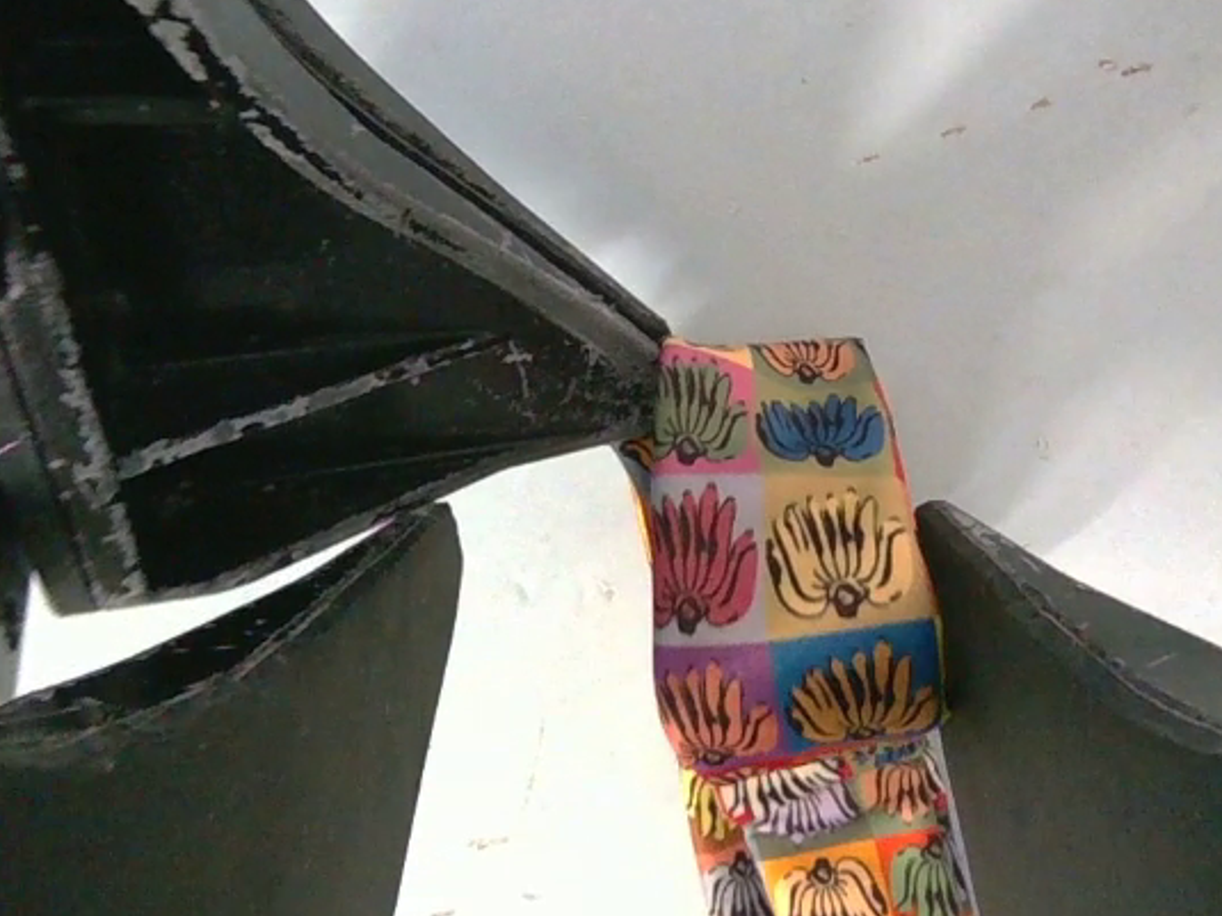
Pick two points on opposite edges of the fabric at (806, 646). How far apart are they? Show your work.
Physical size ≈ 3.8 cm
Edge pixels: (654, 668), (937, 629)
Size in the image = √((937 - 654)² + (668 - 629)²) = 286 px
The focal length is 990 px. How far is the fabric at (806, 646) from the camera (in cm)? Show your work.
Distance from the camera = focal length × physical size / size in the image = 990 × 3.8 / 286 = 13.2 cm
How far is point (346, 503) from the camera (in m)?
0.132
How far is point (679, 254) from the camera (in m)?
0.179
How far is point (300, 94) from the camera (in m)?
0.092
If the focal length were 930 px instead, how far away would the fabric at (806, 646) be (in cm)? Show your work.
Distance from the camera = focal length × physical size / size in the image = 930 × 3.8 / 286 = 12.4 cm
